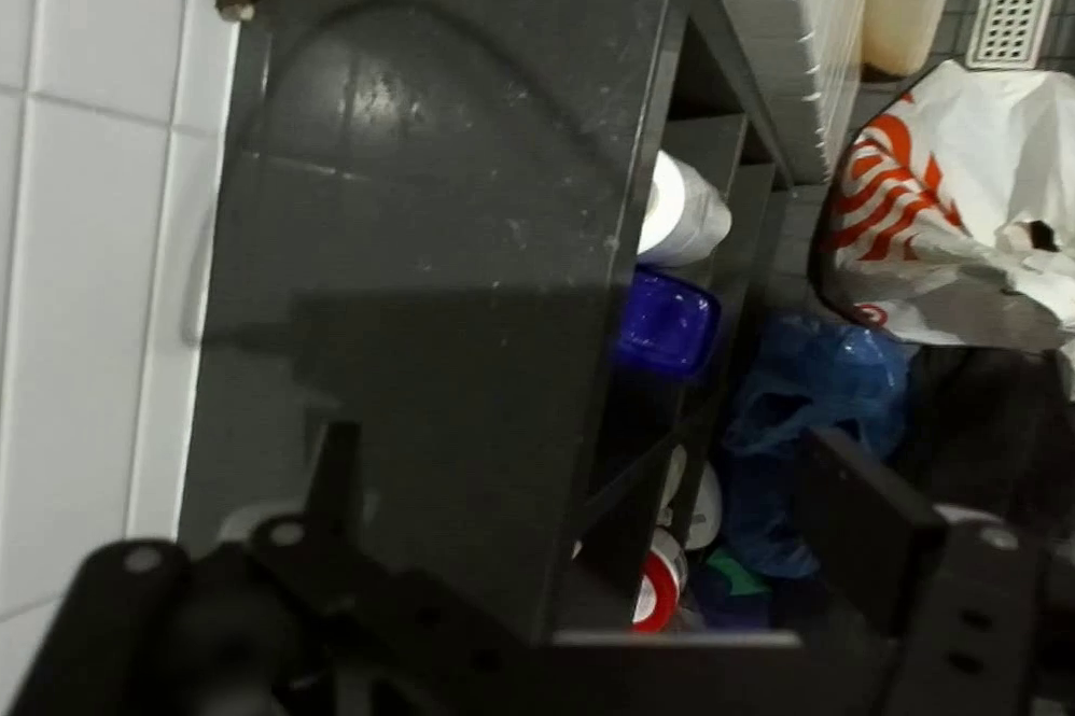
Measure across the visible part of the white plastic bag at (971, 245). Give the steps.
Physical size ≈ 31.6 cm
Edge pixels: (961, 344), (990, 73)
Size in pixels = √((990 − 961)² + (344 − 73)²) = 273 px
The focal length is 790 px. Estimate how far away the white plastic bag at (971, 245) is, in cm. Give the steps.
Depth = focal length × physical size / size in pixels = 790 × 31.6 / 273 = 91.4 cm
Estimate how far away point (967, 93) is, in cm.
91.6
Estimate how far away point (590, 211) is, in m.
0.32
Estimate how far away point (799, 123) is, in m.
0.66
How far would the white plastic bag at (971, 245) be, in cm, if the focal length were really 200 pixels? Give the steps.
Depth = focal length × physical size / size in pixels = 200 × 31.6 / 273 = 23.2 cm
